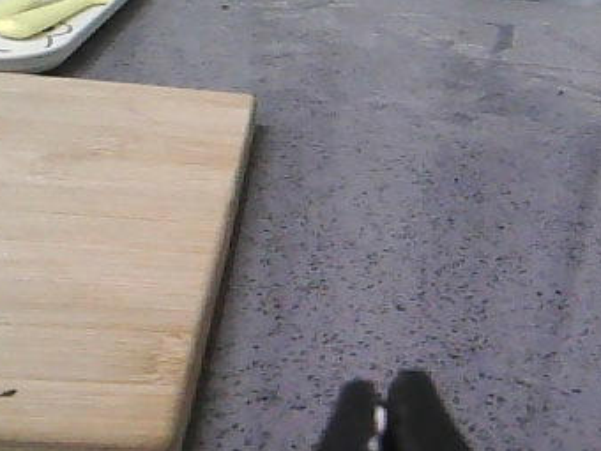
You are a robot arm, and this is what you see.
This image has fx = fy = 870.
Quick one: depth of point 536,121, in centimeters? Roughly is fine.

47 centimeters.

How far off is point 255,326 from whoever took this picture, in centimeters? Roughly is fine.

28 centimeters.

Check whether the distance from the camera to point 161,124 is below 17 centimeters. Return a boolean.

False

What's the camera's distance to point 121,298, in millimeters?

260 millimeters.

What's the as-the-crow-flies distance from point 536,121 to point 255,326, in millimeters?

254 millimeters.

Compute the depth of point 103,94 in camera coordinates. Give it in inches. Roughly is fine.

16 inches.

